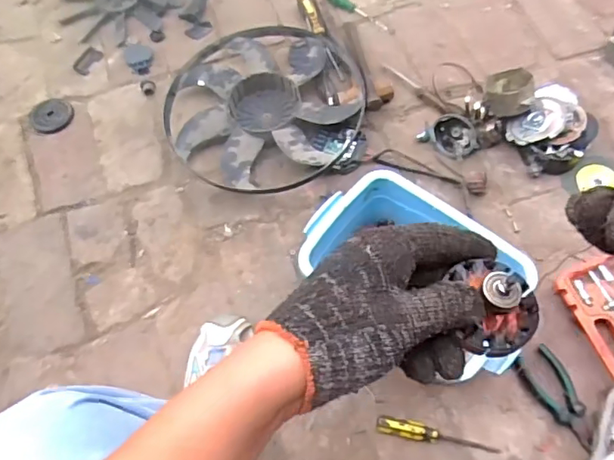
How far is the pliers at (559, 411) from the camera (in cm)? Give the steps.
Edges: (518, 355), (589, 452)
Real span across the view ~ 16.8 cm
Span in pixels = sqrt((589 - 518)**2 + (452 - 355)**2) = 120 px
Focal length ~ 540 px
Depth = focal length * real span / span in pixels = 540 * 16.8 / 120 = 75.6 cm
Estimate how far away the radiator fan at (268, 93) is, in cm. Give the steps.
Edges: (163, 110), (364, 110)
Real span across the view ~ 37.1 cm
Span in pixels = 364 - 163 = 201 px
Depth = focal length * real span / span in pixels = 540 * 37.1 / 201 = 99.7 cm
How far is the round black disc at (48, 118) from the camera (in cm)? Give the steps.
Edges: (28, 115), (74, 115)
Real span across the view ~ 8.7 cm
Span in pixels = 74 - 28 = 46 px
Depth = focal length * real span / span in pixels = 540 * 8.7 / 46 = 102.1 cm
